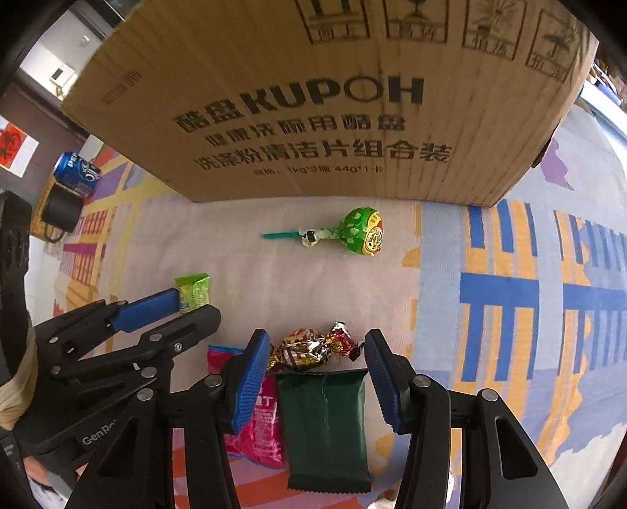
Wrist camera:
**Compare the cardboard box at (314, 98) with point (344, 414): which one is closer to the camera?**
cardboard box at (314, 98)

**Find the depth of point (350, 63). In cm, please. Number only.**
5

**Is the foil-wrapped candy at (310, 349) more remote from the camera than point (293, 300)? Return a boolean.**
False

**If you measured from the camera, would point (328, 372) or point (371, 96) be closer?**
point (371, 96)

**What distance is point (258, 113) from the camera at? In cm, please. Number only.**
8

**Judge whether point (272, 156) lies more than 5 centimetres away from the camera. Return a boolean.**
True

